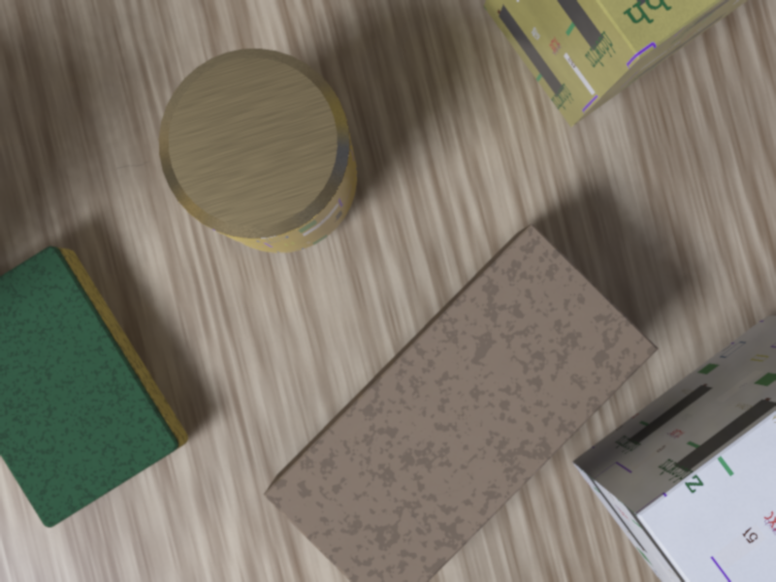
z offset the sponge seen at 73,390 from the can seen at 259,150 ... 8.7 cm.
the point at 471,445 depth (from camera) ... 52.6 cm.
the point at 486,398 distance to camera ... 52.7 cm.
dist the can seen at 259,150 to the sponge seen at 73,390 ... 15.0 cm.
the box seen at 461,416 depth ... 52.7 cm.
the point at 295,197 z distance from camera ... 47.1 cm.
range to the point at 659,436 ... 51.8 cm.
